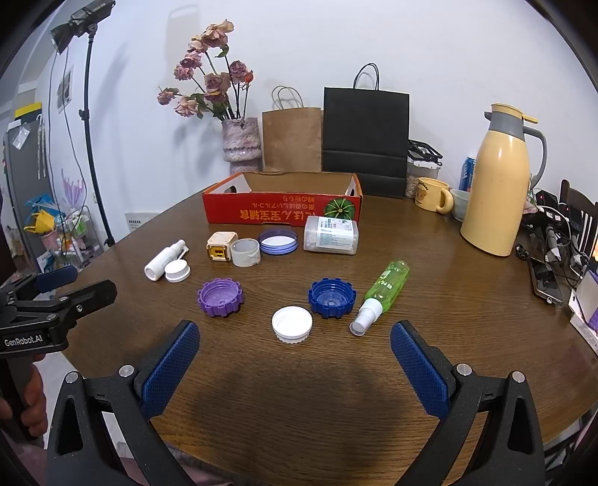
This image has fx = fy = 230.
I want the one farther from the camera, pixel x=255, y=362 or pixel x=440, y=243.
pixel x=440, y=243
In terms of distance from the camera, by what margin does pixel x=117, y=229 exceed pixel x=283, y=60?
around 25.2 inches
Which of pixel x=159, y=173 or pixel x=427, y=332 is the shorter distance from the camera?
pixel x=427, y=332
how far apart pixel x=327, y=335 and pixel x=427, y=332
around 4.6 inches
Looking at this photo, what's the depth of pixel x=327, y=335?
around 8.9 inches
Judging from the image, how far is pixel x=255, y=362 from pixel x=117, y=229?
around 62.3 inches
